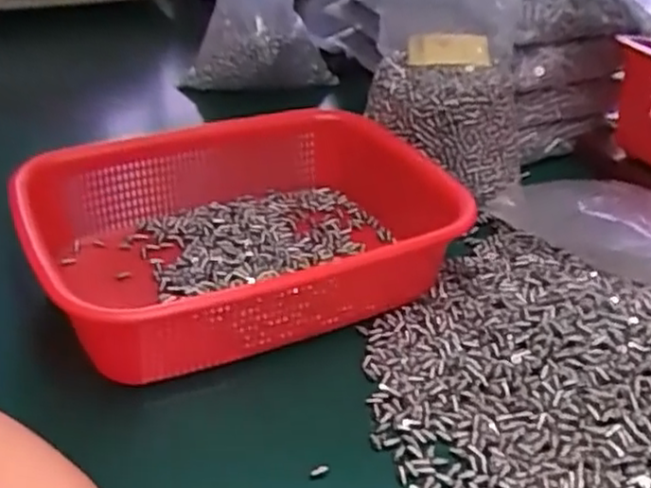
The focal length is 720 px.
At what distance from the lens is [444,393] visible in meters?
0.434

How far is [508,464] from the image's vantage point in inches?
15.55

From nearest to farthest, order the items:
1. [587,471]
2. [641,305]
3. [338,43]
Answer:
[587,471] → [641,305] → [338,43]

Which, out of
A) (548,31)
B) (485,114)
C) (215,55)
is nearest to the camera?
(485,114)

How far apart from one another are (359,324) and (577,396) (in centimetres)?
14.3

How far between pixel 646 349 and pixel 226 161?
13.27 inches

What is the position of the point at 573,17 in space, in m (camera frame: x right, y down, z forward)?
(0.219, -0.200, 0.642)

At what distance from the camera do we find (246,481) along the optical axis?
0.430 meters

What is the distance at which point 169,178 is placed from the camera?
55.0 cm

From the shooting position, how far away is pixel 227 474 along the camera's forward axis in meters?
0.435

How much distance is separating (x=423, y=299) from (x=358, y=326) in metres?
0.053

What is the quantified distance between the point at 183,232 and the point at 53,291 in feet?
0.570

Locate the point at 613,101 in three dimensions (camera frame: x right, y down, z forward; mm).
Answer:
(282, -140, 714)

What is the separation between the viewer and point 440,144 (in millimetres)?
571

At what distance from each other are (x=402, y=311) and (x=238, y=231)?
0.145m

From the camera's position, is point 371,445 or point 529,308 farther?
point 529,308

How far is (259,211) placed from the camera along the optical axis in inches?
22.80

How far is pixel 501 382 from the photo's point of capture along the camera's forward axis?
43.4 cm

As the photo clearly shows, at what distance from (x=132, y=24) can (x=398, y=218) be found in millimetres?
577

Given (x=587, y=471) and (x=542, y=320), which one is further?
(x=542, y=320)

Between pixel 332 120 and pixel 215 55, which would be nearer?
pixel 332 120

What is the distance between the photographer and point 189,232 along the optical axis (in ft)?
1.800

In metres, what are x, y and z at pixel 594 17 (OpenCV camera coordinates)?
(0.242, -0.204, 0.655)
